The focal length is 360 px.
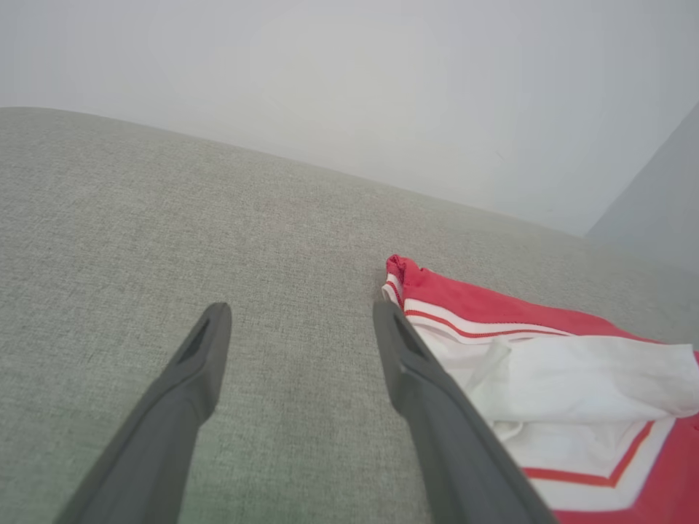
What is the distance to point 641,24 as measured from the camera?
1.663 feet

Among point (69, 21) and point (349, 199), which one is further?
point (69, 21)

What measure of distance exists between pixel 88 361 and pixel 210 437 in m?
0.066

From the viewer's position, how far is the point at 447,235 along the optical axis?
0.323 meters

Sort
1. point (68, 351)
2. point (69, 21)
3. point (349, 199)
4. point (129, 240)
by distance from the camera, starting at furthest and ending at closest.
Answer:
point (69, 21) > point (349, 199) > point (129, 240) > point (68, 351)

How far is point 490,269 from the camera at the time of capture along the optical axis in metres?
0.297

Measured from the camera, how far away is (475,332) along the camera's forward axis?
21.3 centimetres

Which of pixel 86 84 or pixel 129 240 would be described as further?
pixel 86 84

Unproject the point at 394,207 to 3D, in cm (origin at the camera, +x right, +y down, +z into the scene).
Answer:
(4.2, -5.3, 34.2)

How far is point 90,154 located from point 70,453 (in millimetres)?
249

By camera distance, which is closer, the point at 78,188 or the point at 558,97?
the point at 78,188

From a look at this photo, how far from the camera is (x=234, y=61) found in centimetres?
48.3

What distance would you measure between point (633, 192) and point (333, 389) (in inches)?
28.04

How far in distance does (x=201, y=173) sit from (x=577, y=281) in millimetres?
341

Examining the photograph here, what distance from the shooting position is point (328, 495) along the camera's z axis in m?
0.145

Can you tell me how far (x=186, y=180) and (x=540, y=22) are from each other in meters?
0.524

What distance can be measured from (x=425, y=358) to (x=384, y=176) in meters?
0.564

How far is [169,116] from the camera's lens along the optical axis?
51.6 cm

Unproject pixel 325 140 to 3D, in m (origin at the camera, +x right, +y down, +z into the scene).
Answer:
(-0.038, -0.199, 0.570)

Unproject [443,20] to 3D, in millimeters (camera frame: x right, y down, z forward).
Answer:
(128, -331, 484)

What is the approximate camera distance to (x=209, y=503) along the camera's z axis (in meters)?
0.129

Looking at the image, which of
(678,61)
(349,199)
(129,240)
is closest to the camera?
(129,240)

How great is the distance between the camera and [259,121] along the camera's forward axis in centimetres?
54.0
